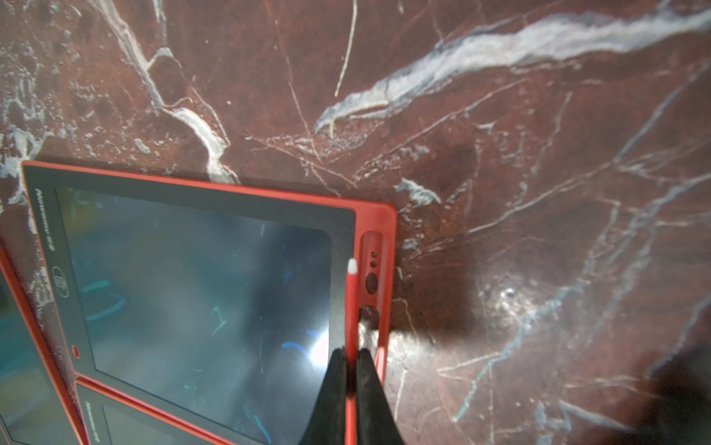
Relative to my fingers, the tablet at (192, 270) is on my left.
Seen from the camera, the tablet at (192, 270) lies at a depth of 5 inches.
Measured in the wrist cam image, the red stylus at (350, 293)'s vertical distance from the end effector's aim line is 1 inch up.
